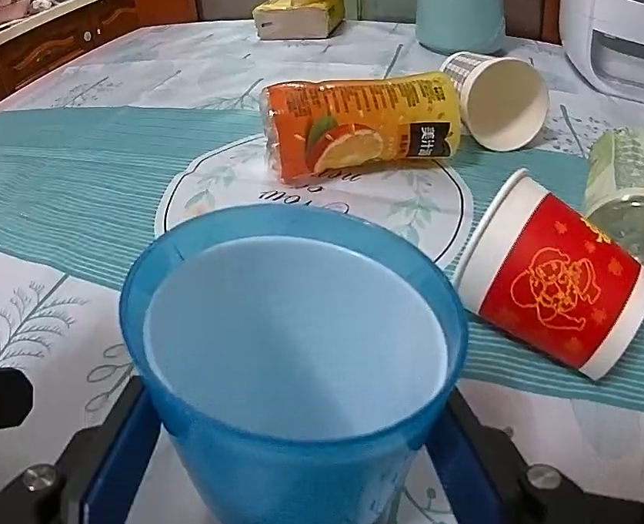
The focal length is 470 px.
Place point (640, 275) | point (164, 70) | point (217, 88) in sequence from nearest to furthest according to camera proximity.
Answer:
point (640, 275) < point (217, 88) < point (164, 70)

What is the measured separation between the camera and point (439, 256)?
24.9 cm

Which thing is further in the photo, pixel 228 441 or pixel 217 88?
pixel 217 88

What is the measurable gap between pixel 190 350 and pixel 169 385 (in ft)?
0.035

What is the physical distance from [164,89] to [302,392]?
468 mm

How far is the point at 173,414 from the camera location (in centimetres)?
8.4

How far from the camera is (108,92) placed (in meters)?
0.488

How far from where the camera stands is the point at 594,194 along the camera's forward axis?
8.25 inches

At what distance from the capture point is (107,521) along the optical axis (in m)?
0.072

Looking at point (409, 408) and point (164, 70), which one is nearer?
point (409, 408)

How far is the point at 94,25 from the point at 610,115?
1721mm

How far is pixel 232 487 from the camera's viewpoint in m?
0.094

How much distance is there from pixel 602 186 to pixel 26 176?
1.398 feet

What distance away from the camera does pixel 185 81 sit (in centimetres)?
48.4

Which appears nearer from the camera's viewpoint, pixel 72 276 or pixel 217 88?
pixel 72 276

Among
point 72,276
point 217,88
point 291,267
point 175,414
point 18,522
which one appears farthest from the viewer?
point 217,88

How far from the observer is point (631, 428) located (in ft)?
0.529

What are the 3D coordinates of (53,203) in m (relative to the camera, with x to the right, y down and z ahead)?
(-0.202, -0.044, 0.312)

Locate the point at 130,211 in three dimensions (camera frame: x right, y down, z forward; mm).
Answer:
(-128, -34, 295)

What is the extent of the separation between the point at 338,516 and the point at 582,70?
0.520m

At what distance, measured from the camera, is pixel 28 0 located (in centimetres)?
117.5

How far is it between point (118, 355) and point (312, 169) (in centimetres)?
16.3

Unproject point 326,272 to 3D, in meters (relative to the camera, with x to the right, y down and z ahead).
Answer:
(0.001, 0.002, 0.112)
